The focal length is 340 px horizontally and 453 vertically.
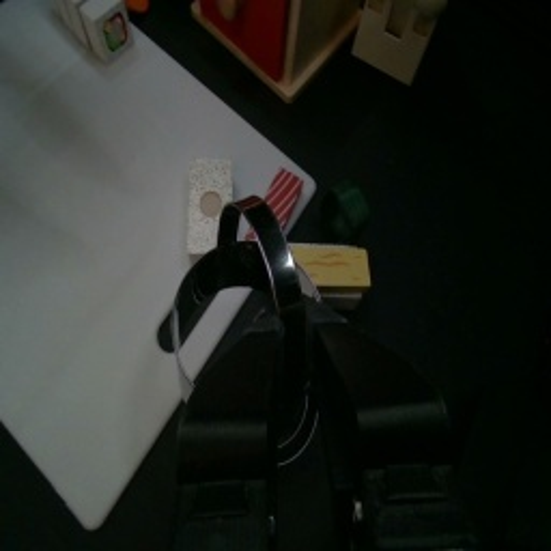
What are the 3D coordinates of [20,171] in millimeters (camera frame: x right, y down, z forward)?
(-252, -78, 331)

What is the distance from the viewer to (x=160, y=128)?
0.359m

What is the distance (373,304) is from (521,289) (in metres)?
0.152

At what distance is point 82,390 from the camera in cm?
26.7

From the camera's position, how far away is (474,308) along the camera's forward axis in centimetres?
31.6

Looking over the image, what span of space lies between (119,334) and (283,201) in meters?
0.170

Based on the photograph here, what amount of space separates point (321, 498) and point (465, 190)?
282 millimetres

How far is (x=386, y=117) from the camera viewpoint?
0.394 metres

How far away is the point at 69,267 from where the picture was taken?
300mm

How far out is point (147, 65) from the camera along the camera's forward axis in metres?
0.391

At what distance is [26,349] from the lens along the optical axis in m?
0.275

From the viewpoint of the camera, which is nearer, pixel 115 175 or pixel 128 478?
pixel 128 478

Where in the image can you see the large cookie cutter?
(237, 280)

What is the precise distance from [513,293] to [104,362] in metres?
0.376

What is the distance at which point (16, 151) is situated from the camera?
1.112ft

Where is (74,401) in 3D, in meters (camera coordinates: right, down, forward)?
(-0.158, 0.074, 0.263)
